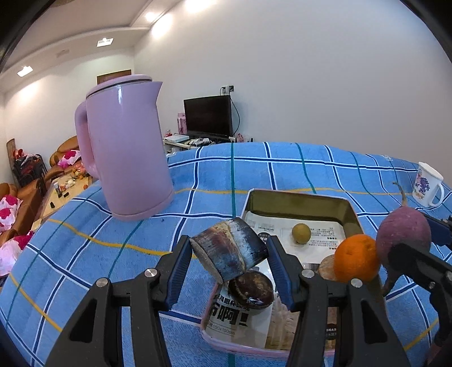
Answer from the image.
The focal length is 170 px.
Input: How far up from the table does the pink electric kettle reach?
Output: It stands 21.1 centimeters high.
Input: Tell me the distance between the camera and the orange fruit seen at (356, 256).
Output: Depth: 10.1 centimeters.
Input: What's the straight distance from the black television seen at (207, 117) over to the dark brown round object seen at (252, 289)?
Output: Around 196.1 centimeters.
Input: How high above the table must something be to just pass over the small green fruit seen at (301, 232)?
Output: Its top is 2.0 centimeters up.
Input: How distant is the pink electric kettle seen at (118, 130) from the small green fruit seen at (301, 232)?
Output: Estimated: 28.1 centimeters.
